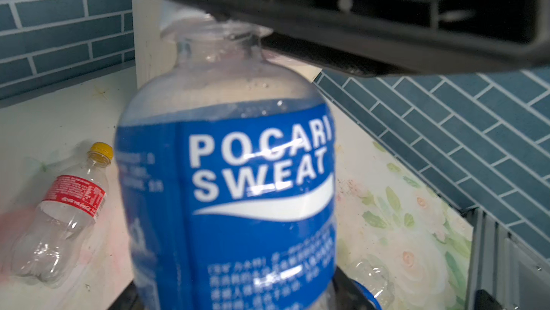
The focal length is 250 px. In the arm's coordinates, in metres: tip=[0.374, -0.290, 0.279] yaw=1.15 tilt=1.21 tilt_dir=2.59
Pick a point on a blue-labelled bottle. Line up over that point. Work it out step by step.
Blue-labelled bottle: at (229, 196)
Where the gripper would land: (239, 269)
Gap right in the picture ≈ -0.018 m
Gap up in the picture ≈ 0.002 m
Picture right, in the arm's axes = (cos(yaw), sin(yaw)) = (cos(1.15), sin(1.15)) = (0.408, 0.913)
Picture up, in the arm's axes = (-sin(yaw), cos(yaw)) = (-0.913, 0.408)
Move = gap right · picture right + gap up · picture up = -0.018 · (0.408, 0.913) + 0.002 · (-0.913, 0.408) = (-0.009, -0.016) m
New position = tip + move = (0.374, -0.290) + (-0.009, -0.016) = (0.365, -0.306) m
Length of the move = √((-0.009)² + (-0.016)²) = 0.018 m
Already lined up (within 0.02 m)? 0.018 < 0.02, so yes
